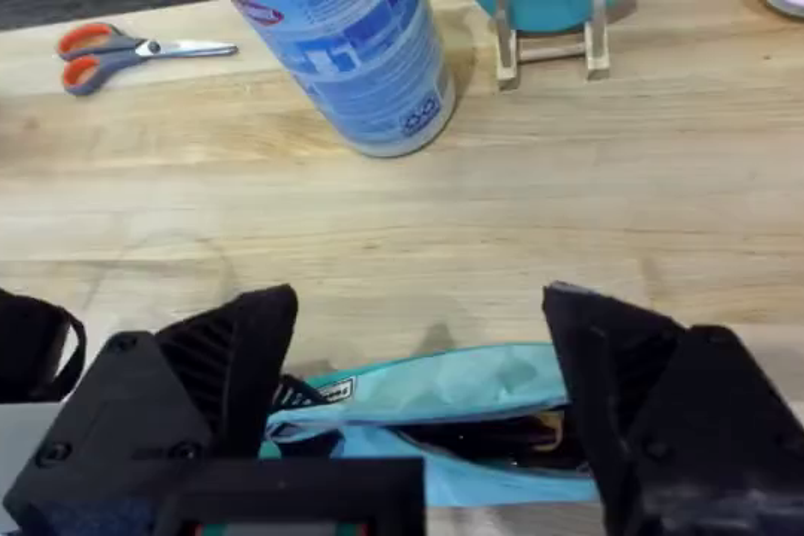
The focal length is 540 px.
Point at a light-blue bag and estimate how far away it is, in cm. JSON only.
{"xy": [487, 381], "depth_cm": 32.5}
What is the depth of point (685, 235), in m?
0.371
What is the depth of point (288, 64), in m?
0.338
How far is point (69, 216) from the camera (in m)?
0.518
